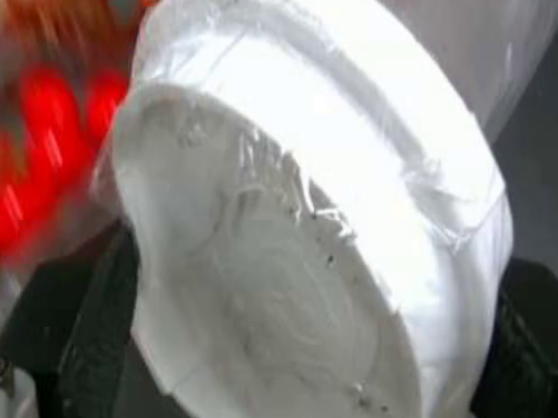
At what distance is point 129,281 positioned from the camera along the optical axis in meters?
0.12

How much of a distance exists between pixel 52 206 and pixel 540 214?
0.640 ft

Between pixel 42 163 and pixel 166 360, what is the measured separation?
128mm

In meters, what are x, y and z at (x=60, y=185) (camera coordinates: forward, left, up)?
(0.223, 0.093, 0.008)

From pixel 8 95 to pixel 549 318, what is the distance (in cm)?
26.1

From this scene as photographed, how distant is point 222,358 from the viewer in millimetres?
120

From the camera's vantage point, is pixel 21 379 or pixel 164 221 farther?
pixel 164 221

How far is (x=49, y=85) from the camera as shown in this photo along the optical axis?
0.26 meters

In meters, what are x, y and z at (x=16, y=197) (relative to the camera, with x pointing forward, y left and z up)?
(0.212, 0.107, 0.004)

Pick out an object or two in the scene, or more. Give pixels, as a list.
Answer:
- clear plastic cup (322, 196)

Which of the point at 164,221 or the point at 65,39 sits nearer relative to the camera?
the point at 164,221

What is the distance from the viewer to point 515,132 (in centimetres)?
24.4

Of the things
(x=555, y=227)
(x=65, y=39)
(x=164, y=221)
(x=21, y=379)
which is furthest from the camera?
(x=65, y=39)

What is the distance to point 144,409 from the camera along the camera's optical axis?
0.599ft

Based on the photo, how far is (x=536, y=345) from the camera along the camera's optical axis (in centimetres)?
9.4

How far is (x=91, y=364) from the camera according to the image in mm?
95

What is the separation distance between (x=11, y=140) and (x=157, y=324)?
0.16 m

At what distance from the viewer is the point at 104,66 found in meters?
0.29
